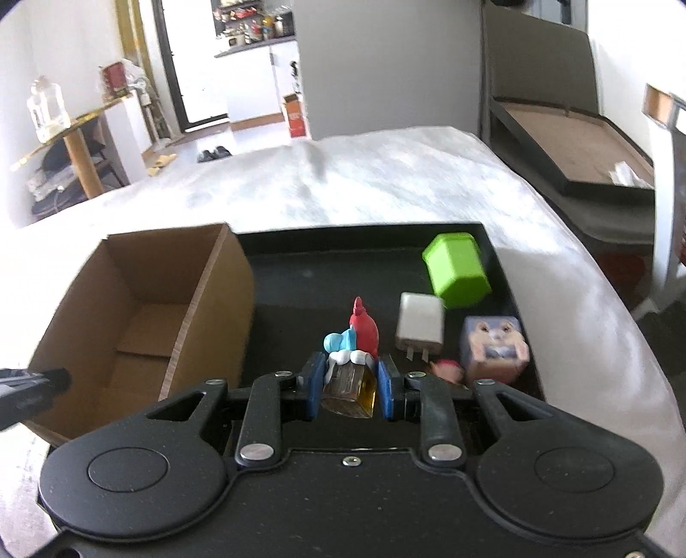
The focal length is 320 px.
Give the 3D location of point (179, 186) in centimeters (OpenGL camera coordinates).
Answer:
(-33.9, 18.6, -54.8)

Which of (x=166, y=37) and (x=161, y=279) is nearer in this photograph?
(x=161, y=279)

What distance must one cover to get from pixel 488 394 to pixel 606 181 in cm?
58.1

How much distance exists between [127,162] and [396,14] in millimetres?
1531

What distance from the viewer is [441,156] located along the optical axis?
0.48 meters

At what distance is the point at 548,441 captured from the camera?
52 millimetres

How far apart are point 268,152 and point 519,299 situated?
0.54 m

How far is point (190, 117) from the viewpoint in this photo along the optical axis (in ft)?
8.29

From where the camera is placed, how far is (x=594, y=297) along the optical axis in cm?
23.7

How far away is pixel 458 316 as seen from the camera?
250mm

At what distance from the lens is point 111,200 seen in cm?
57.6

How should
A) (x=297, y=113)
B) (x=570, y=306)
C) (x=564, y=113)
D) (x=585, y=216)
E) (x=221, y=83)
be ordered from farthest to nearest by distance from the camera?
(x=221, y=83) > (x=297, y=113) > (x=564, y=113) > (x=585, y=216) > (x=570, y=306)

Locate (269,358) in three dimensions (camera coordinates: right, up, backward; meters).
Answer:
(-0.064, -0.061, -0.239)

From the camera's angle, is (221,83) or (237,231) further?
(221,83)

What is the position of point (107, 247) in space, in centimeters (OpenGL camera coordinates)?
(-22.5, 3.1, -23.0)

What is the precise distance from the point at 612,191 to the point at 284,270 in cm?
50.8

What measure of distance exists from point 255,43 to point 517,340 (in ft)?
8.72

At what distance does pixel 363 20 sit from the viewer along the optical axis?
1.02m

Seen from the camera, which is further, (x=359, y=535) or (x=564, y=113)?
(x=564, y=113)

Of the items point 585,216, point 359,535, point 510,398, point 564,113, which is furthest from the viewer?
point 564,113

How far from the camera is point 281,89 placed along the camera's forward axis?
211.5cm

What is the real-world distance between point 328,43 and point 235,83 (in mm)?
1357

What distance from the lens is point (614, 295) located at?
236 millimetres
